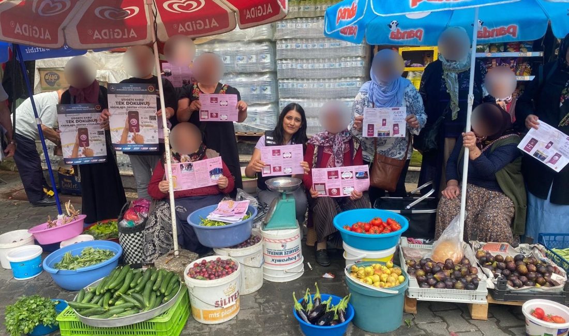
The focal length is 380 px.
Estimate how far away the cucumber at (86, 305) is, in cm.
276.0
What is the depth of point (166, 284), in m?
3.020
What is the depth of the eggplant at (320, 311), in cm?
285.4
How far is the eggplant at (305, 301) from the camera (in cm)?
299.2
